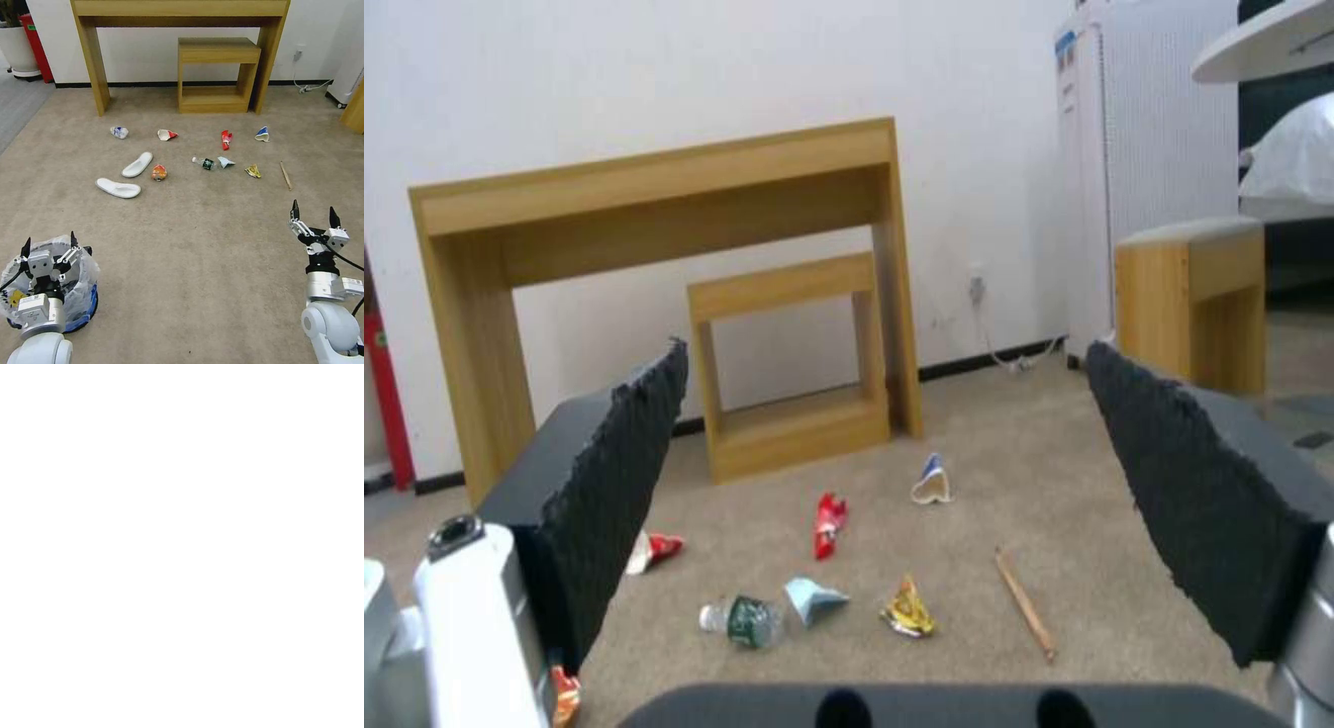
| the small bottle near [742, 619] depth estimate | 83 cm |
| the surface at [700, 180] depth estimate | 145 cm |
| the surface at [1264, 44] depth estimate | 109 cm |
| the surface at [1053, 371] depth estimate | 208 cm |
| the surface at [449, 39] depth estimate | 185 cm |
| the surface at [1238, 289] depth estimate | 148 cm |
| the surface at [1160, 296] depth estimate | 140 cm |
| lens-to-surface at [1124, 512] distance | 103 cm |
